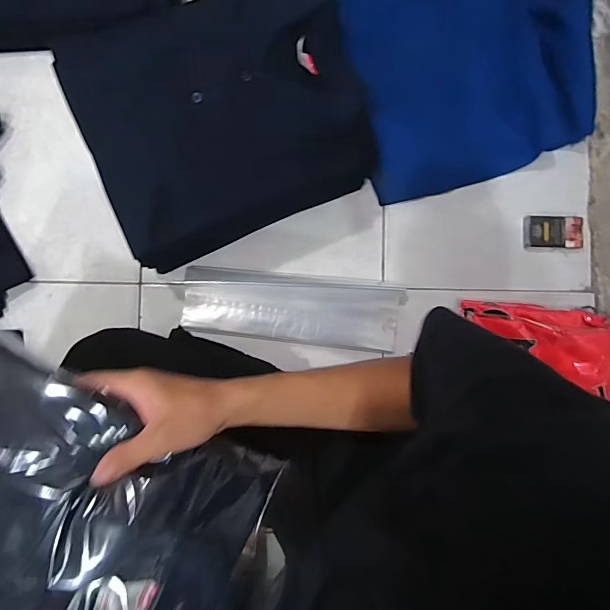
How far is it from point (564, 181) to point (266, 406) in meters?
0.661

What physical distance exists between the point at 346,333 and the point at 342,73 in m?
0.380

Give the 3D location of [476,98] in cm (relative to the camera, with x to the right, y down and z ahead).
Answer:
(28.1, -33.9, 65.9)

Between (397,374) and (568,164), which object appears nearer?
(397,374)

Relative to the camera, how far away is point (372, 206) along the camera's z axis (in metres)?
0.673

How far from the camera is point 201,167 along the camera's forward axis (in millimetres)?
544

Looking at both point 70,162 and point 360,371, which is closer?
point 360,371

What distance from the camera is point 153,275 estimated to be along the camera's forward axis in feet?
2.065

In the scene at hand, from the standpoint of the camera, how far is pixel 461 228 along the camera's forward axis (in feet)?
2.247

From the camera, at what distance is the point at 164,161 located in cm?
51.5

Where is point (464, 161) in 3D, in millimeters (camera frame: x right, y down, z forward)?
(274, -248, 690)

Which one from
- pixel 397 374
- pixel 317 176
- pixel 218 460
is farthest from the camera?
pixel 317 176

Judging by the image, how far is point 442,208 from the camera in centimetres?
68.3

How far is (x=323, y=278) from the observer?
2.189 feet

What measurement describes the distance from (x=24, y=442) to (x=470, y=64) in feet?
2.705

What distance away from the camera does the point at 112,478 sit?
0.313 metres

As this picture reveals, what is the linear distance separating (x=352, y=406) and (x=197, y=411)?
0.151 m

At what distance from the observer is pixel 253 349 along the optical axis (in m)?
0.639

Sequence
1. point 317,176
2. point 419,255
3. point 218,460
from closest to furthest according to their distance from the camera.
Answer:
1. point 218,460
2. point 317,176
3. point 419,255

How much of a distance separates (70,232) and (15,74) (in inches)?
10.42

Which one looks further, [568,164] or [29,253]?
[568,164]

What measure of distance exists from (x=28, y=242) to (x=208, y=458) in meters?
0.494

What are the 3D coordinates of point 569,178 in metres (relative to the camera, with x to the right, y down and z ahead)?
(0.456, -0.218, 0.695)
